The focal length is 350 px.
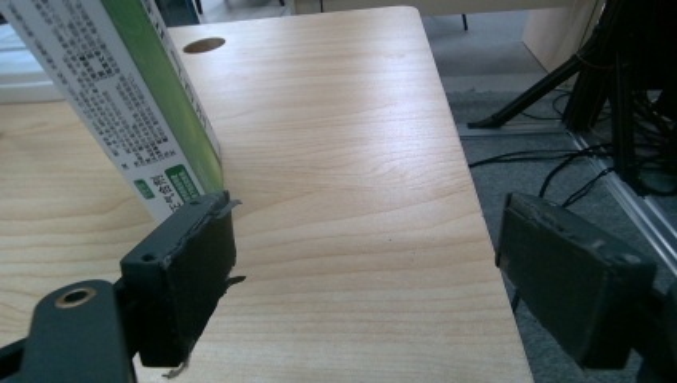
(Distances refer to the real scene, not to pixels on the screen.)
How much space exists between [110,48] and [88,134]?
0.195m

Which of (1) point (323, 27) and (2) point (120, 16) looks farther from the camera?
(1) point (323, 27)

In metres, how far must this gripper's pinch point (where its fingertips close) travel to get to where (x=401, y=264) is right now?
0.051

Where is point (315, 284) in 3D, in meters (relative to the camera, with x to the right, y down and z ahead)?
(-0.010, 0.040, 0.149)

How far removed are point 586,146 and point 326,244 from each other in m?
1.291

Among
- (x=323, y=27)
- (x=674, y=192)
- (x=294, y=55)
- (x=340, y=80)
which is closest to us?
(x=340, y=80)

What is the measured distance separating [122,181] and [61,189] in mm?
40

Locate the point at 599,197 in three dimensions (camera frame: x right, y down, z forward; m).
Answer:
(0.758, 0.017, 0.997)

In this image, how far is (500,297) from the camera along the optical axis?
0.136 m

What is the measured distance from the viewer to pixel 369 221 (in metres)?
0.173

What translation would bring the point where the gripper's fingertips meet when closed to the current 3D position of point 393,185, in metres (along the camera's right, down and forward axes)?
(0.022, -0.009, 0.078)

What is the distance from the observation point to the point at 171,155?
0.146m

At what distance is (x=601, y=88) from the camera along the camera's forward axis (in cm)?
107.7

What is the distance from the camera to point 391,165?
204 mm

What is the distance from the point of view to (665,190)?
0.970 m

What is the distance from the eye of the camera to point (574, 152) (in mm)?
1129

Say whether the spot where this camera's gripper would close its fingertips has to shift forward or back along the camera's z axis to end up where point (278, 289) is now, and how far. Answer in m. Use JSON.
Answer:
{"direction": "forward", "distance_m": 0.037}

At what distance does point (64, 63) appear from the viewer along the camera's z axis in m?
0.114

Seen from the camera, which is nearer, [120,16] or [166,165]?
[120,16]

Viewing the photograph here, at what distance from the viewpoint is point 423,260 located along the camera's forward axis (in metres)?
0.153

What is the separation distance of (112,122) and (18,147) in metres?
0.212

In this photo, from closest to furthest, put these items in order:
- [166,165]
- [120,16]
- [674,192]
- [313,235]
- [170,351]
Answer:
[170,351] < [120,16] < [166,165] < [313,235] < [674,192]

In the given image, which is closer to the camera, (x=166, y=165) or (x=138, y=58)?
(x=138, y=58)

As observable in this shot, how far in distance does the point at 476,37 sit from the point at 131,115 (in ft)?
7.000

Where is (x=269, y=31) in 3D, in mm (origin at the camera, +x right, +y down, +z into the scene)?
(-82, -191, 414)

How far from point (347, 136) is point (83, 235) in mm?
162

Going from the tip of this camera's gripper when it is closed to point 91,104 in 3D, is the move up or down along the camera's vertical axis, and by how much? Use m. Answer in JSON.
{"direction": "up", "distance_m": 0.038}
